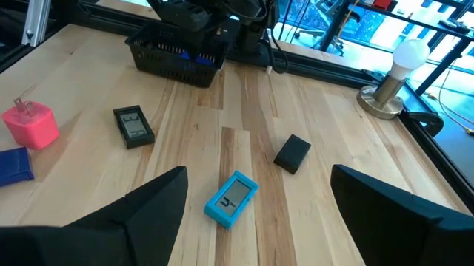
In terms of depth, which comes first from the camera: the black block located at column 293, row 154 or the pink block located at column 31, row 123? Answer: the pink block
